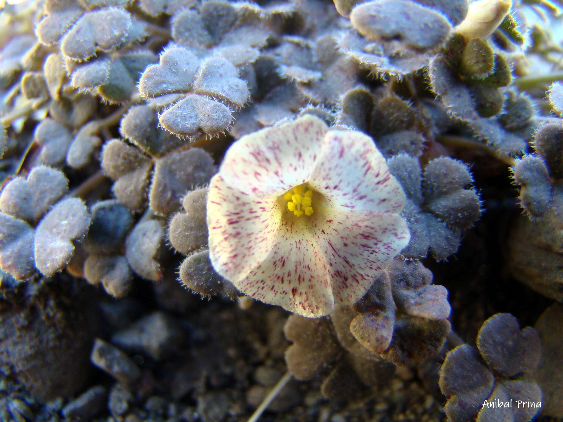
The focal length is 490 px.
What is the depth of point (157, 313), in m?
0.08
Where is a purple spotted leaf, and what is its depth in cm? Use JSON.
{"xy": [375, 316], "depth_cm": 5.1}
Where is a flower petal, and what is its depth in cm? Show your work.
Location: (274, 157)
Edges: (227, 180), (327, 129)
Size in pixels = √((327 − 227)² + (180 − 129)²) = 112 px
Physical size ≈ 1.0 cm
Distance = focal length × physical size / size in pixels = 490 × 1.0 / 112 = 4.4 cm
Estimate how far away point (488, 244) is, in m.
0.07
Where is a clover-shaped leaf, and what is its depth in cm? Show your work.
Location: (190, 102)
Edges: (141, 77), (242, 104)
Size in pixels = √((242 − 141)² + (104 − 77)²) = 105 px
Physical size ≈ 1.2 cm
Distance = focal length × physical size / size in pixels = 490 × 1.2 / 105 = 5.6 cm
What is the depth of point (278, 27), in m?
0.07
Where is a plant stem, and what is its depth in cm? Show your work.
Location: (474, 146)
Edges: (438, 136), (515, 160)
Size in pixels = √((515 − 438)² + (160 − 136)²) = 81 px
Physical size ≈ 1.1 cm
Distance = focal length × physical size / size in pixels = 490 × 1.1 / 81 = 6.7 cm
